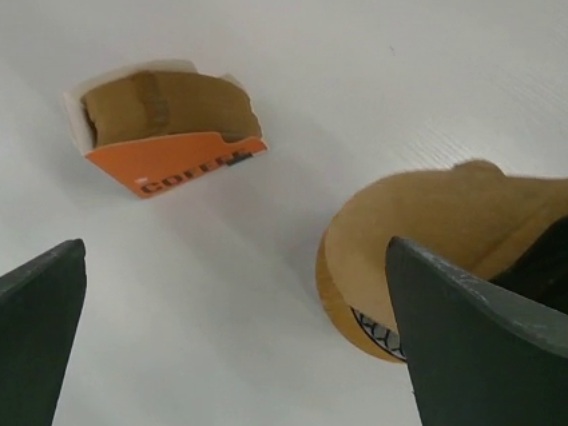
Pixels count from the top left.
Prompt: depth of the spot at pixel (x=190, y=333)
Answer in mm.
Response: 470 millimeters

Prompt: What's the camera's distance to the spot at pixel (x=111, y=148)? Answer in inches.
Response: 14.1 inches

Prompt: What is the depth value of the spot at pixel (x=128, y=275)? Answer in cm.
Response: 47.7 centimeters

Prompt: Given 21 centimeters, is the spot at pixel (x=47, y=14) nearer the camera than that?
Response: No

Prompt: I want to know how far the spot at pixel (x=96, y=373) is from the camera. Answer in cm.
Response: 46.8 centimeters

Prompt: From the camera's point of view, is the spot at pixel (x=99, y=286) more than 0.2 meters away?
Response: Yes

